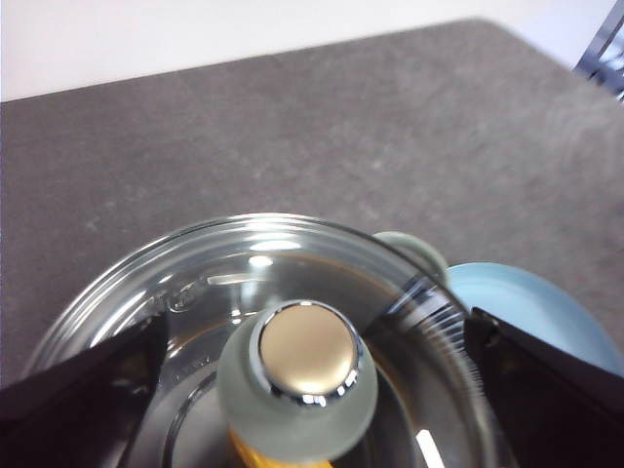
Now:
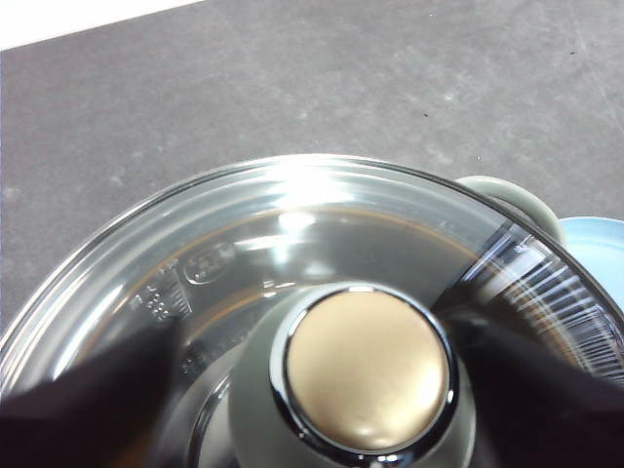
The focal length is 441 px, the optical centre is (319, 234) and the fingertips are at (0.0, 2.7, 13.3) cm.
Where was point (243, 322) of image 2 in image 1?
[212, 345]
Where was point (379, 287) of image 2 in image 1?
[319, 303]
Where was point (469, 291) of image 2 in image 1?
[392, 322]
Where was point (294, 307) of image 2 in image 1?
[265, 313]
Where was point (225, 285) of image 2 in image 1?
[198, 313]
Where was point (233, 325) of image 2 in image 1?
[204, 347]
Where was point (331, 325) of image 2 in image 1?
[288, 324]
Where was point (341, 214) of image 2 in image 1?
[292, 258]
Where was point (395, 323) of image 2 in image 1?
[326, 325]
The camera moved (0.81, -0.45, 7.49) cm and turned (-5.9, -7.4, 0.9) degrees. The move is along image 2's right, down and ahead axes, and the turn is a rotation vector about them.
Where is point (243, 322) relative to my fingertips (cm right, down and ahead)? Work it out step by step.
Match in image 1: (212, 345)
Lens distortion: small
Without the rotation = (212, 345) rotated by (5.9, 7.4, -0.9) degrees = (274, 297)
Disparity in x = 274 - 243 = 31 px
Pixels from centre = 274 - 319 = -45 px
Depth = (focal length * move right - pixels from centre * move ahead) / disparity = (441 * 0.81 - (-45) * 7.49) / 31 = (357.21 - (-337.05)) / 31 = 694.26 / 31 = 22.4 cm
Right of the camera = (x - centre x) * depth / focal length = (243 - 319) * 22.4 / 441 = -3.9 cm
Down from the camera = (y - centre y) * depth / focal length = (322 - 234) * 22.4 / 441 = 4.5 cm
Offset = (right, down, depth) - fingertips = (-3.9, 4.5, 22.4) - (0.0, 2.7, 13.3) = (-3.9, 1.8, 9.1) cm
If I closed now, would that point be between the fingertips? no
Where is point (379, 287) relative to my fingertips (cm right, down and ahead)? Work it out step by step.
Match in image 1: (319, 303)
Lens distortion: small
Without the rotation = (319, 303) rotated by (5.9, 7.4, -0.9) degrees = (377, 257)
Disparity in y = 257 - 287 = -30 px
Pixels from centre = 257 - 234 = 23 px
Depth = (focal length * move down - pixels from centre * move ahead) / disparity = (441 * (-0.45) - 23 * 7.49) / (-30) = (-198.45 - 172.27) / (-30) = -370.72 / (-30) = 12.4 cm
Right of the camera = (x - centre x) * depth / focal length = (379 - 319) * 12.4 / 441 = 1.7 cm
Down from the camera = (y - centre y) * depth / focal length = (287 - 234) * 12.4 / 441 = 1.5 cm
Offset = (right, down, depth) - fingertips = (1.7, 1.5, 12.4) - (0.0, 2.7, 13.3) = (1.7, -1.2, -0.9) cm
If I closed now, would that point be between the fingertips? maybe
